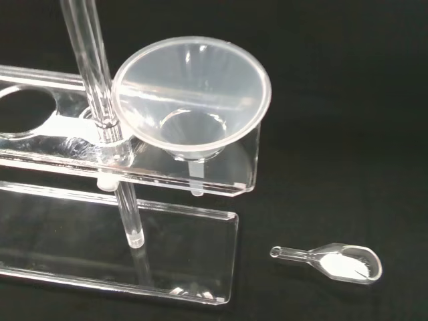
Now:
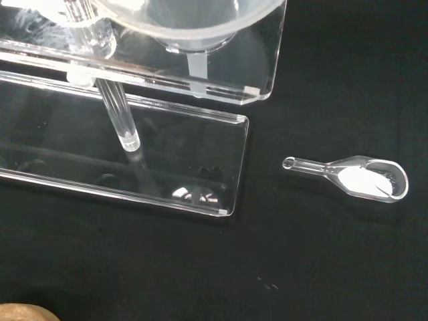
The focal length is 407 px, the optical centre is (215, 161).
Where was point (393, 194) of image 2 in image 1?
[370, 276]
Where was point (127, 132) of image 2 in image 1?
[133, 230]
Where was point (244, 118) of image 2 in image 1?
[234, 214]
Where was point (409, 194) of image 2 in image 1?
[383, 276]
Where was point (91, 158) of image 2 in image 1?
[100, 256]
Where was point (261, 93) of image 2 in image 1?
[247, 187]
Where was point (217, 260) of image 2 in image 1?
out of view
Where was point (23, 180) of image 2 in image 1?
[38, 279]
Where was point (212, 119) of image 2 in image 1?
[206, 217]
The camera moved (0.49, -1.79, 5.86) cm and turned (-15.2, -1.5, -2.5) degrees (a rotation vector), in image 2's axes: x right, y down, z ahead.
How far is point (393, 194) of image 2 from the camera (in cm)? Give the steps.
In image 1: (370, 276)
Lens distortion: small
Without the rotation = (370, 276) rotated by (15.2, 1.5, 2.5) degrees = (373, 172)
Parallax in y = 172 - 194 = -22 px
Pixels from centre = 172 - 161 = 11 px
Depth = (focal length * move down - pixels from centre * move ahead) / parallax = (407 * (-1.79) - 11 * 5.86) / (-22) = (-728.53 - 64.46) / (-22) = -792.99 / (-22) = 36.0 cm
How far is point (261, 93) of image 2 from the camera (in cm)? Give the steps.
In image 1: (247, 187)
Lens distortion: small
Without the rotation = (247, 187) rotated by (15.2, 1.5, 2.5) degrees = (260, 79)
Parallax in y = 79 - 93 = -14 px
Pixels from centre = 79 - 161 = -82 px
Depth = (focal length * move down - pixels from centre * move ahead) / parallax = (407 * (-1.79) - (-82) * 5.86) / (-14) = (-728.53 - (-480.52)) / (-14) = -248.01 / (-14) = 17.7 cm
